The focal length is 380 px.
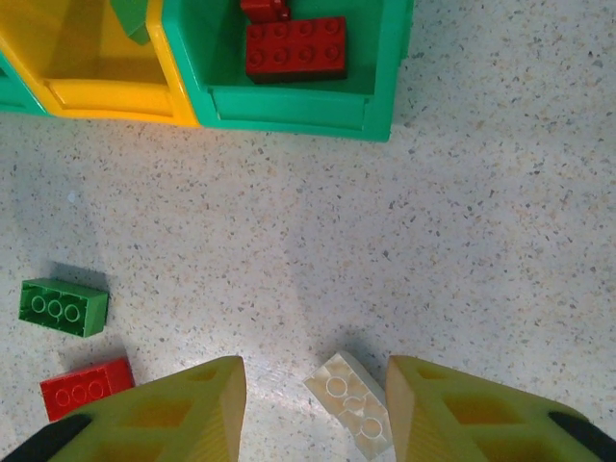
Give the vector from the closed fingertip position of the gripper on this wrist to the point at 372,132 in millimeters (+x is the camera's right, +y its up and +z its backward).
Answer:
(35, 93, -121)

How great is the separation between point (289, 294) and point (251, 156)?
3.96 inches

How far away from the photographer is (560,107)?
221mm

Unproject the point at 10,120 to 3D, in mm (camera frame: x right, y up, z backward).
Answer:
(-255, 97, -318)

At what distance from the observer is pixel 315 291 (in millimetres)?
259

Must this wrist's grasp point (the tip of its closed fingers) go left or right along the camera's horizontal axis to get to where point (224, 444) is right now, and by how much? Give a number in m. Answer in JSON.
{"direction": "left", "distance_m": 0.018}

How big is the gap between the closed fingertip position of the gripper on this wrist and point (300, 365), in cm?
17.9

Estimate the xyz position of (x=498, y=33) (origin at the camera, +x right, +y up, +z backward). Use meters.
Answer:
(0.115, 0.123, -0.227)

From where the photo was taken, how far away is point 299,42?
0.233m

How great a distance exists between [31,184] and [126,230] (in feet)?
0.334

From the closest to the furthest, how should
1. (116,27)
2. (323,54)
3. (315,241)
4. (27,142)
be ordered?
(323,54)
(315,241)
(116,27)
(27,142)

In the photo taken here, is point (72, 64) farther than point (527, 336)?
Yes

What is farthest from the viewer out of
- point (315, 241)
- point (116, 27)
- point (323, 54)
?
point (116, 27)

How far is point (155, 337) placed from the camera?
0.289 meters

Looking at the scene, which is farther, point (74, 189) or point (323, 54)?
point (74, 189)

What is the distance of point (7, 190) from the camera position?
0.320 m

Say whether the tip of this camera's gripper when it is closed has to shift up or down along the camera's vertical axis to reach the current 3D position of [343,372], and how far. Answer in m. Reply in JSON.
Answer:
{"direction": "down", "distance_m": 0.050}

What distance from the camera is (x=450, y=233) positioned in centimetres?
23.7

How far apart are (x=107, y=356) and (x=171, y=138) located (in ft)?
0.595

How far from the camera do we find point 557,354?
0.736 feet

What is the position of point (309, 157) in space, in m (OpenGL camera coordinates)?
(0.000, 0.053, -0.257)

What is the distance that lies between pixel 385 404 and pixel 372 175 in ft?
0.475

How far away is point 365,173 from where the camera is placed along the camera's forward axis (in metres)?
0.249

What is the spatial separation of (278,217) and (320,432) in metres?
0.153

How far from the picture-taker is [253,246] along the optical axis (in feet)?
0.881

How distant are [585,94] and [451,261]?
0.123 metres

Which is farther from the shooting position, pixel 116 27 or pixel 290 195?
pixel 116 27
